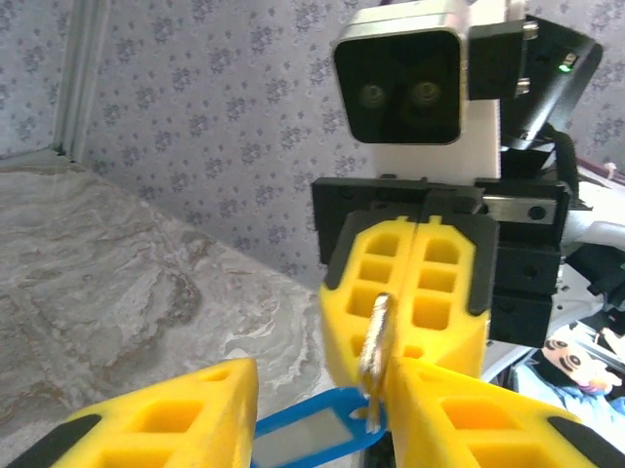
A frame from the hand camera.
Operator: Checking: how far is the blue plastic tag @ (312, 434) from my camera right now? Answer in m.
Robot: 0.104
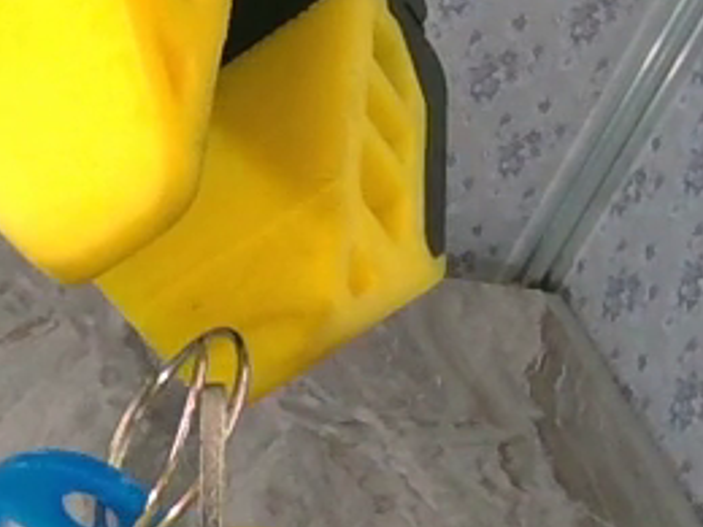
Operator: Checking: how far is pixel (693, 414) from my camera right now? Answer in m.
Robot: 0.822
